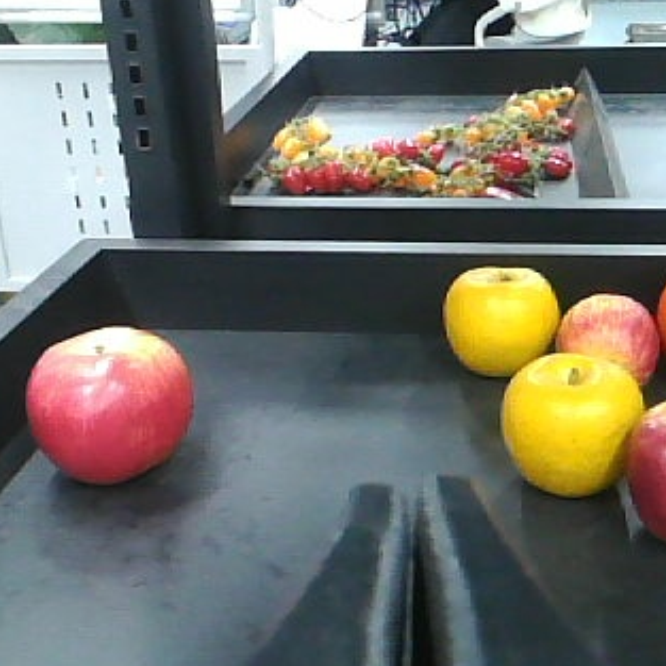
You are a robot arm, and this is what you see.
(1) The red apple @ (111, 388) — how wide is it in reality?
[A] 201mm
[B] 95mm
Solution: [B] 95mm
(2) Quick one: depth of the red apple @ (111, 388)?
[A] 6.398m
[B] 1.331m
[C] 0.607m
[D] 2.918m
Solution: [C] 0.607m
